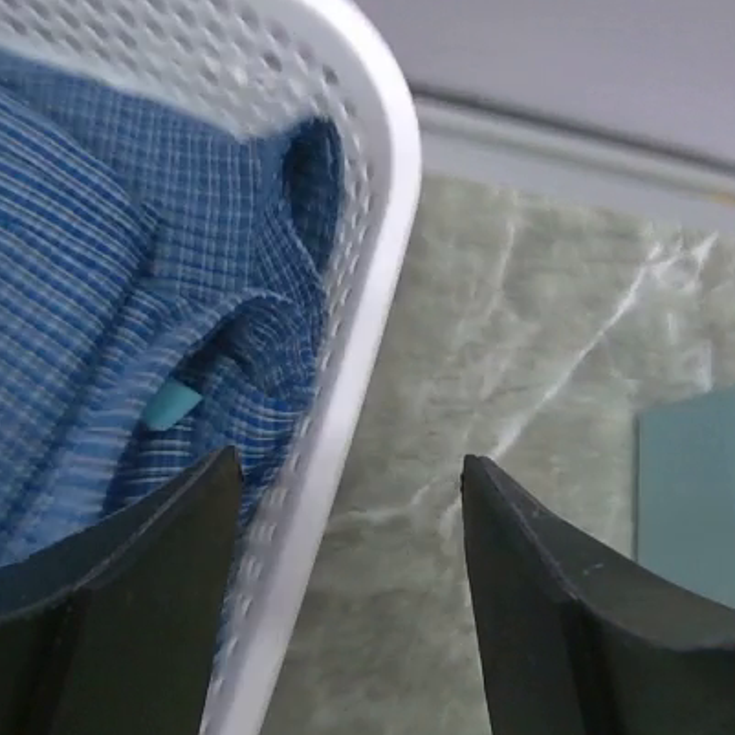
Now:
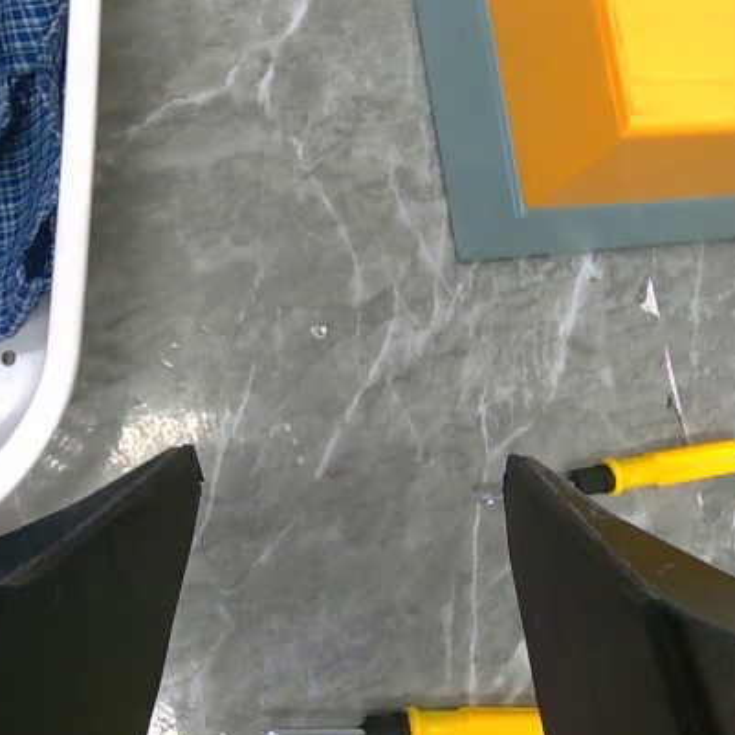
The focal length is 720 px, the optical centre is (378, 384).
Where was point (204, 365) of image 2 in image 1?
out of view
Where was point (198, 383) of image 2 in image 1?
out of view
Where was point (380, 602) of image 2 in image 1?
out of view
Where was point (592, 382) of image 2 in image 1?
out of view
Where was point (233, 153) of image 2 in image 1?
[395, 586]
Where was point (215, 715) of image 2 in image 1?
out of view
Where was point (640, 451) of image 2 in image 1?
out of view
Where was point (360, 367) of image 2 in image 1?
out of view
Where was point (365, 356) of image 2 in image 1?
out of view
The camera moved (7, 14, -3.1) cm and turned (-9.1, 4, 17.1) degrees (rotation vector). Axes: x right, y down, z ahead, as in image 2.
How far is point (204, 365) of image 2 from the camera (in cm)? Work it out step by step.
Match in image 1: out of view, so can't triangulate
Depth ≈ 31.6 cm
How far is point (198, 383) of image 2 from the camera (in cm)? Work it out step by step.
Match in image 1: out of view, so can't triangulate
Depth ≈ 31.5 cm
